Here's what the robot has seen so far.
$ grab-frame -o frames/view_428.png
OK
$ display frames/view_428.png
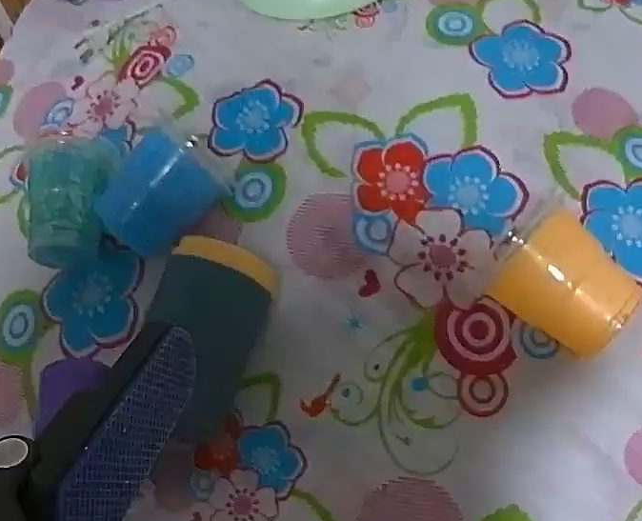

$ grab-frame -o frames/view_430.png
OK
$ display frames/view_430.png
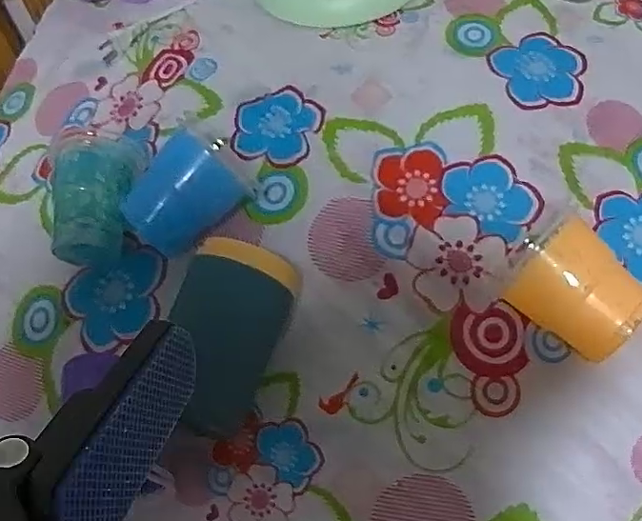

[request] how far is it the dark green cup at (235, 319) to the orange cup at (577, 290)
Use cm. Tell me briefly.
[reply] Around 18.7 cm.
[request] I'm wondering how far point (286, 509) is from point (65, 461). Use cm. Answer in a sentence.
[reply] I'd say 26.7 cm.
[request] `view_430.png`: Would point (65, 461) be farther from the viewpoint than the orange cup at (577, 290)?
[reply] nope
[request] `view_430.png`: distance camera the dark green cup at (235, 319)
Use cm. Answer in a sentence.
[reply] The depth is 32.6 cm.
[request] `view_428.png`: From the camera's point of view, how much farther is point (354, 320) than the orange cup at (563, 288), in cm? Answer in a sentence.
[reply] The gap is 7.2 cm.
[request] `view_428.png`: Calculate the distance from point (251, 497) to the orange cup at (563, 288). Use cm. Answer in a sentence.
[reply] They're about 20.8 cm apart.
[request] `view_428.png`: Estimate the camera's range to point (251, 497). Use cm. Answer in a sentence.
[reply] It's about 31.7 cm away.
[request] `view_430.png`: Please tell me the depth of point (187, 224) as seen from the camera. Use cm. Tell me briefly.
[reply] Roughly 38.2 cm from the viewpoint.
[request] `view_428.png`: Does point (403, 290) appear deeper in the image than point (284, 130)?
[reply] nope
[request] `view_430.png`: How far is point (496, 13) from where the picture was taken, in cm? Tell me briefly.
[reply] Close to 48.2 cm.
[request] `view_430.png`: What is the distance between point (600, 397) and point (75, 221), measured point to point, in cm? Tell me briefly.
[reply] Roughly 35.1 cm in a straight line.
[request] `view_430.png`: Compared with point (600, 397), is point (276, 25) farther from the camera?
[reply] yep
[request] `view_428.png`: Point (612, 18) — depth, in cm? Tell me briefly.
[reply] 44.3 cm, roughly.
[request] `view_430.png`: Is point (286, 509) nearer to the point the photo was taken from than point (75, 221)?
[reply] yep
